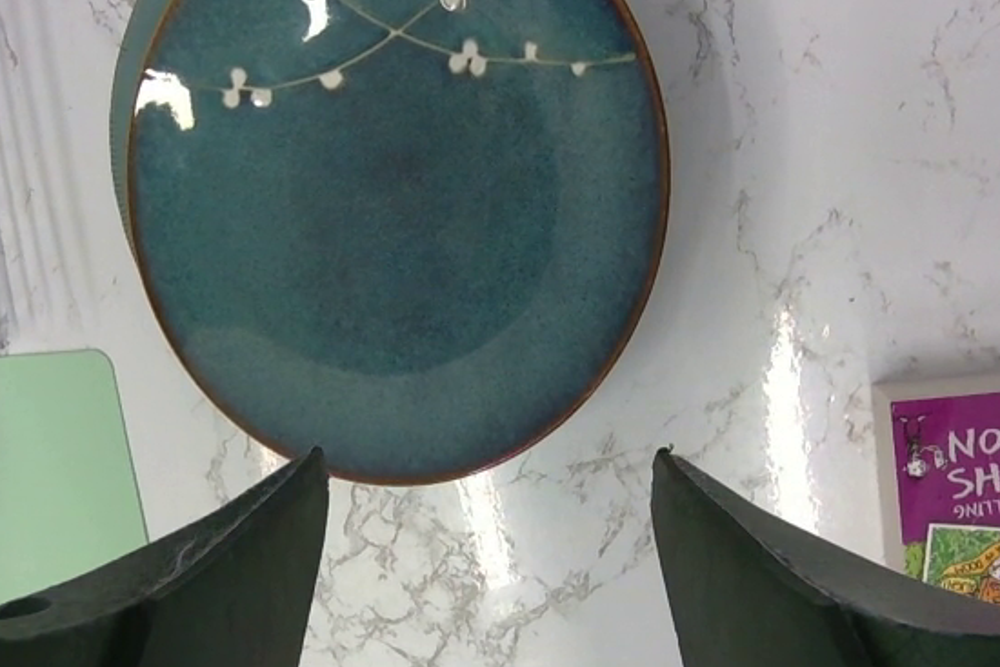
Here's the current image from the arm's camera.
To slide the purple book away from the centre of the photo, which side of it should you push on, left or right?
left
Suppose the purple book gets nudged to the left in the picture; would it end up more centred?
yes
